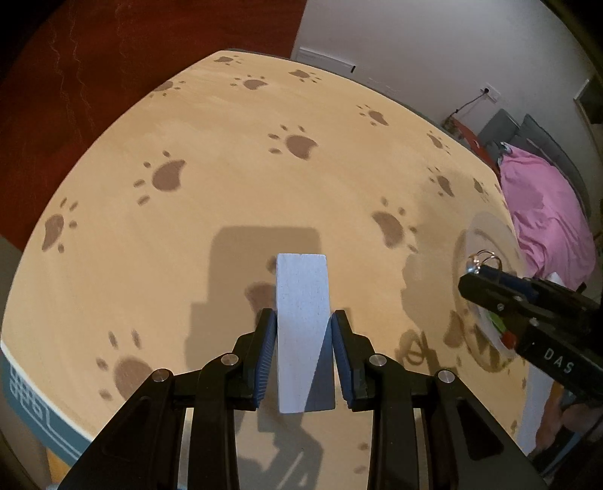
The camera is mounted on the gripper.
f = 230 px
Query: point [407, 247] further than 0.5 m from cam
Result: no
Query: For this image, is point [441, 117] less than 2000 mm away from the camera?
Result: yes
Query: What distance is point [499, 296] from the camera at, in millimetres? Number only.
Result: 103
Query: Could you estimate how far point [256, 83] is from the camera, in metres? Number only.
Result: 0.301
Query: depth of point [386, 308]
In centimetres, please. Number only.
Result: 20.3
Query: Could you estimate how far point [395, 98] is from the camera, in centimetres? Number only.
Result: 128.9
